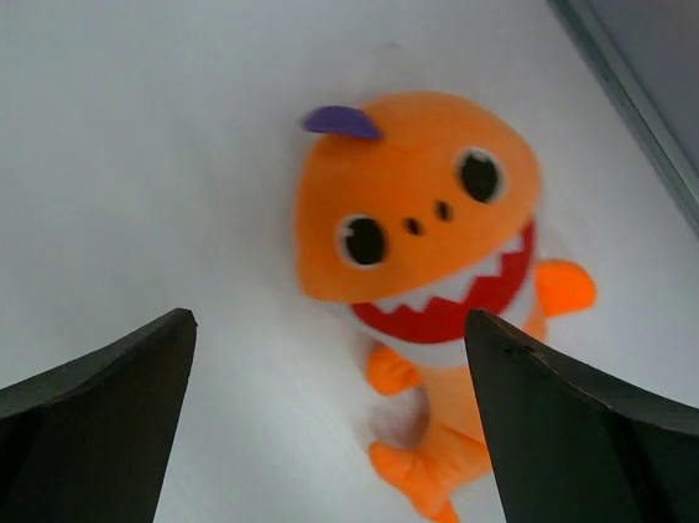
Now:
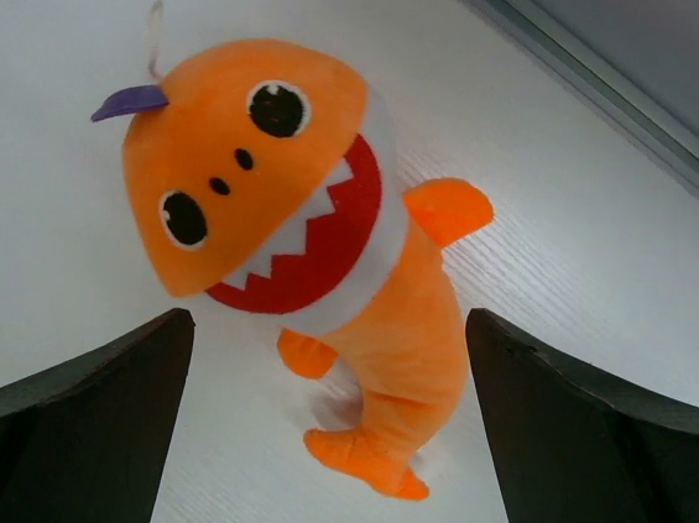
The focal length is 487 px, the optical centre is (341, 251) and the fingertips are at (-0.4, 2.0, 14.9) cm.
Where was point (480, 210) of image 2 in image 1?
[587, 295]
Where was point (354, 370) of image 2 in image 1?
[431, 400]
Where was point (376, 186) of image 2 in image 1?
[528, 259]
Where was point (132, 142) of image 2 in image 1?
[327, 158]
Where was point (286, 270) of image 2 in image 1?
[438, 310]
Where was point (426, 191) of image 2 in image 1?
[551, 268]
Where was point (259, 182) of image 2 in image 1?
[447, 233]
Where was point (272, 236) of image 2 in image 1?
[440, 281]
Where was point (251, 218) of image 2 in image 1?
[428, 260]
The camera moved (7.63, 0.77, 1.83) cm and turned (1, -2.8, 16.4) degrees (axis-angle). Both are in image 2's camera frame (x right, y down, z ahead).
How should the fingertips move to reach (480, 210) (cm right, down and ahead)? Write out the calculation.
In image 1: (587, 295)
Lens distortion: small
Without the rotation = (587, 295) rotated by (-1, 2.8, -16.4) degrees = (621, 228)
Disparity in x = 621 − 480 = 141 px
Pixels from centre = 621 − 341 = 280 px
Depth = (focal length × move right − pixels from centre × move ahead) ÷ disparity = (487 × 7.63 − 280 × 1.83) ÷ 141 = (3715.81 − 512.4) ÷ 141 = 3203.41 ÷ 141 = 22.7 cm
Right of the camera = (x − centre x) × depth ÷ focal length = (480 − 341) × 22.7 ÷ 487 = 6.5 cm
Down from the camera = (y − centre y) × depth ÷ focal length = (210 − 251) × 22.7 ÷ 487 = -1.9 cm
Offset = (right, down, depth) − fingertips = (6.5, -1.9, 22.7) − (-0.4, 2.0, 14.9) = (6.9, -3.9, 7.8) cm
Between the fingers? no
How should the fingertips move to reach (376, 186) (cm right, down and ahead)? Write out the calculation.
In image 1: (528, 259)
Lens distortion: small
Without the rotation = (528, 259) rotated by (-1, 2.8, -16.4) degrees = (551, 210)
Disparity in x = 551 − 376 = 175 px
Pixels from centre = 551 − 341 = 210 px
Depth = (focal length × move right − pixels from centre × move ahead) ÷ disparity = (487 × 7.63 − 210 × 1.83) ÷ 175 = (3715.81 − 384.3) ÷ 175 = 3331.51 ÷ 175 = 19.0 cm
Right of the camera = (x − centre x) × depth ÷ focal length = (376 − 341) × 19.0 ÷ 487 = 1.4 cm
Down from the camera = (y − centre y) × depth ÷ focal length = (186 − 251) × 19.0 ÷ 487 = -2.5 cm
Offset = (right, down, depth) − fingertips = (1.4, -2.5, 19.0) − (-0.4, 2.0, 14.9) = (1.8, -4.5, 4.1) cm
Between the fingers? no
